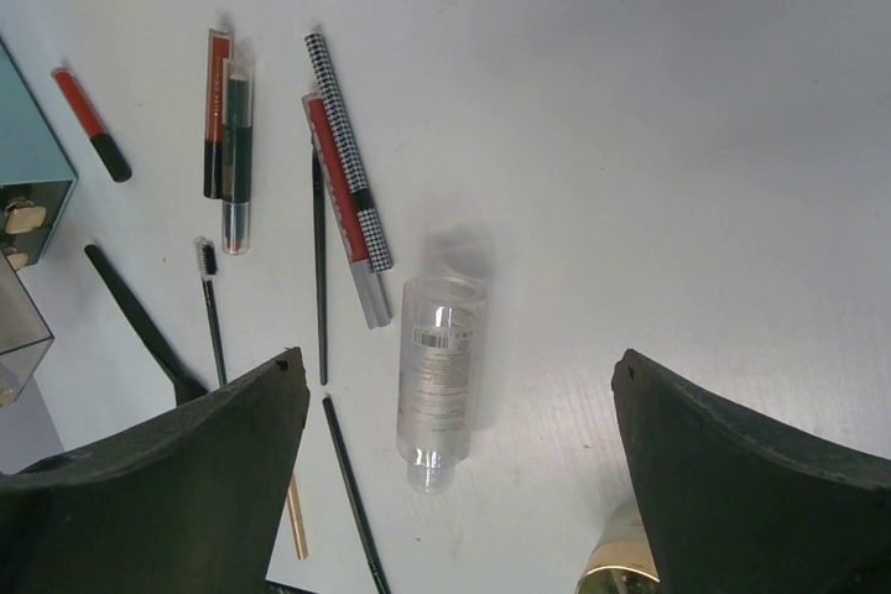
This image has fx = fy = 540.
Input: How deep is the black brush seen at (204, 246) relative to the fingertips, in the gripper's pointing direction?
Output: About 188 millimetres along the axis.
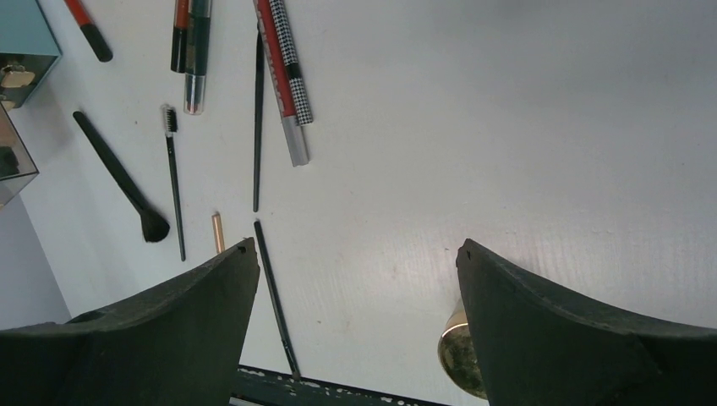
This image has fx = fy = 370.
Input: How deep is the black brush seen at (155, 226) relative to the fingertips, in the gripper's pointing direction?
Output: About 162 millimetres along the axis.
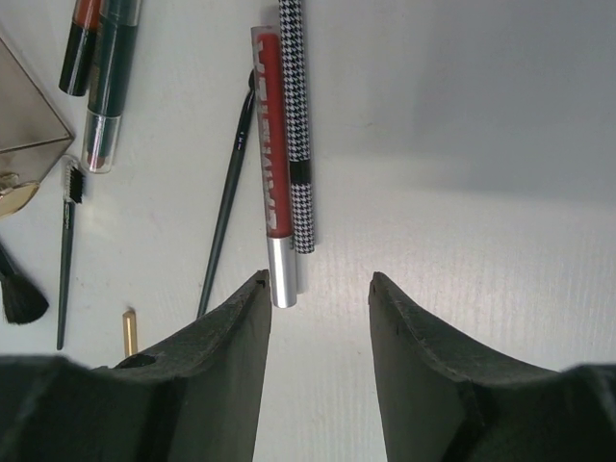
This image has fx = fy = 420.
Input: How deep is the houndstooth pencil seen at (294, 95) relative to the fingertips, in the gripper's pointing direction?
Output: About 76 millimetres along the axis.
